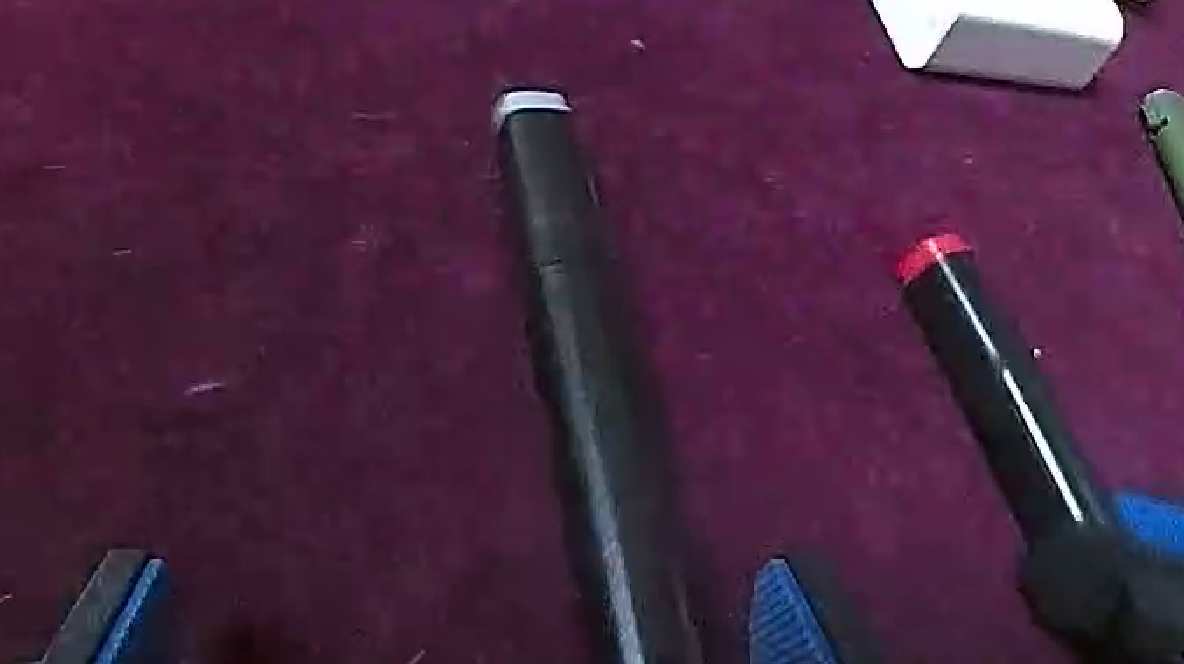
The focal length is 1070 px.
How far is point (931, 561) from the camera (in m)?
0.17
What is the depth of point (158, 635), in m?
0.11
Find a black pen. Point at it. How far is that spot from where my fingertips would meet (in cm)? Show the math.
Where the fingertips would meet: pixel (453, 573), depth ≈ 13.1 cm
Black pen: pixel (609, 498), depth ≈ 15.0 cm
Forward = object depth - fingertip depth = 15.0 - 13.1 = 1.9 cm
Right of the fingertips ≈ 2.2 cm
Down from the fingertips ≈ -0.6 cm
Distance = √(forward² + right² + down²) = √(1.9² + 2.2² + (-0.6)²) = 3.0 cm
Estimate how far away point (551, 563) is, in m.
0.15
